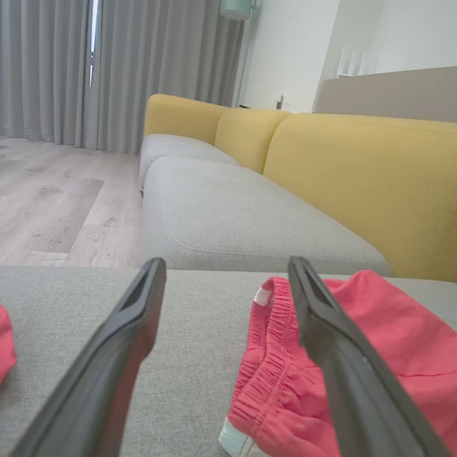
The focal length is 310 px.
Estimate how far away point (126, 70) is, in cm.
313.5
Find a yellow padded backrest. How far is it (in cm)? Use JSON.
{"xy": [435, 188], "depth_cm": 71.5}
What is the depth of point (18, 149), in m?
2.616
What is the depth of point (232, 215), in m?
0.737
